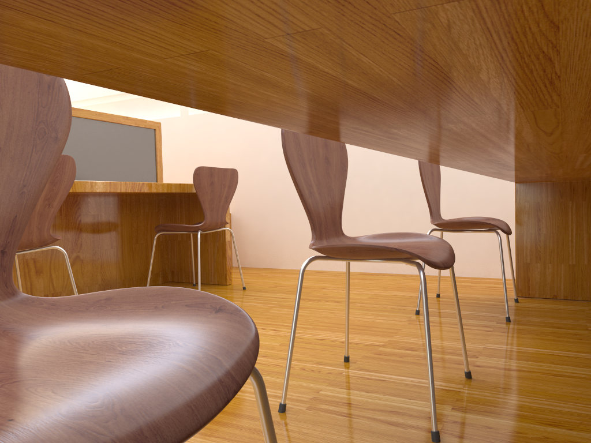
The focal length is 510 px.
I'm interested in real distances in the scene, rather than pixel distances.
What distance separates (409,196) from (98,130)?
6.30 ft

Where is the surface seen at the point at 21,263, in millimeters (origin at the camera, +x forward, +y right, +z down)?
(2389, -1278, 198)

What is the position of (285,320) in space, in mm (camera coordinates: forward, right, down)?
(2140, -42, 414)

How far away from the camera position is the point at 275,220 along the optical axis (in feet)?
12.4

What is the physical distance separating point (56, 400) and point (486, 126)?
399mm

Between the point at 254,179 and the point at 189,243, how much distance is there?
87cm

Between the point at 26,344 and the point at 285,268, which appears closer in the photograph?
the point at 26,344

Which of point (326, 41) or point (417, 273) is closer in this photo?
point (326, 41)

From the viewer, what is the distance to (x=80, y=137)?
8.98 ft

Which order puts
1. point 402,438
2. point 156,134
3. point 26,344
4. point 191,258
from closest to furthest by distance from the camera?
point 26,344 → point 402,438 → point 191,258 → point 156,134

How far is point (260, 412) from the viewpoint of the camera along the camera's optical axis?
0.50m

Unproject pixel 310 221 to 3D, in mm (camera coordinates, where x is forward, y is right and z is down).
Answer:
(1274, 37, 1)

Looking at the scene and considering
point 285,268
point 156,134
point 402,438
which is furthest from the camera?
point 285,268

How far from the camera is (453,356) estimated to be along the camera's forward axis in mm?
1596

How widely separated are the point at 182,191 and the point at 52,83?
6.84ft

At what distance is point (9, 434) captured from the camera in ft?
0.98

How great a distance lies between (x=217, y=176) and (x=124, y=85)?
2.46m

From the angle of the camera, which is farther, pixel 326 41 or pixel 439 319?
pixel 439 319

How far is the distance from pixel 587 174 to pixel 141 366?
5.38 ft

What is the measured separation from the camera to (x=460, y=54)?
0.22m

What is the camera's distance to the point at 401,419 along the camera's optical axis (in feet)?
3.78

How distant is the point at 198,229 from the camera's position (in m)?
2.67

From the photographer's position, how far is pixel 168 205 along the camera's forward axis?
326cm
